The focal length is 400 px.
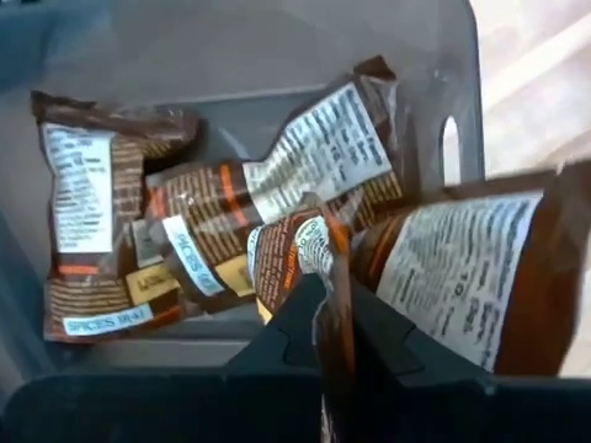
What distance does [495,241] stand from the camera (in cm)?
8.4

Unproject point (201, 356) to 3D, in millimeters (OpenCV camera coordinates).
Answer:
(-48, 69, 201)

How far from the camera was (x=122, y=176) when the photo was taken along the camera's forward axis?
0.169 meters

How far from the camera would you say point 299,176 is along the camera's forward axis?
0.164 m

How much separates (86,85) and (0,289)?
11.6 centimetres

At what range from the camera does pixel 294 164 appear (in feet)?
0.538

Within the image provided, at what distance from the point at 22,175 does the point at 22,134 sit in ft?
0.070

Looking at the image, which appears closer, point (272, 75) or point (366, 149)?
point (366, 149)

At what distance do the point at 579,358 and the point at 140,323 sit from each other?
197 millimetres

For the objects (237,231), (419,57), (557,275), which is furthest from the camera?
(419,57)

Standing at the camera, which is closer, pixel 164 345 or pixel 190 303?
pixel 190 303

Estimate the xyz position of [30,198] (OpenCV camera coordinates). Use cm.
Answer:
(-14.0, -1.2, 20.4)

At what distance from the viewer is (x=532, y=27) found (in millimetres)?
182

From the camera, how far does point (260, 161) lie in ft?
0.538

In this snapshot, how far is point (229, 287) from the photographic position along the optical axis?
0.551 feet

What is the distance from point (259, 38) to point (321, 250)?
0.133 metres

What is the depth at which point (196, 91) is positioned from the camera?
0.196 meters
